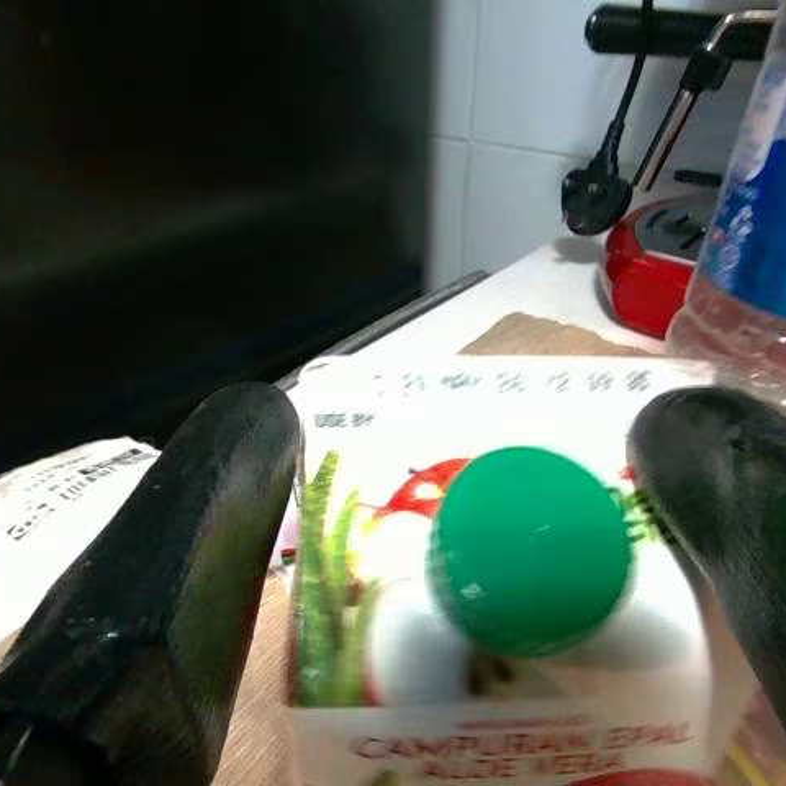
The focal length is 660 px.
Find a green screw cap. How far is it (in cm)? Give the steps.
Position in the image: (531, 547)
Edge pixels: (483, 645), (574, 463)
Span in the image = sqrt((574 - 483)^2 + (645 - 463)^2) = 203 px
Actual span: about 2.6 cm
Depth = focal length * actual span / span in the image = 660 * 2.6 / 203 = 8.5 cm
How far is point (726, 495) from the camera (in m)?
0.08
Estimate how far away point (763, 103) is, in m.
0.13
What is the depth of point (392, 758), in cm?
8.0
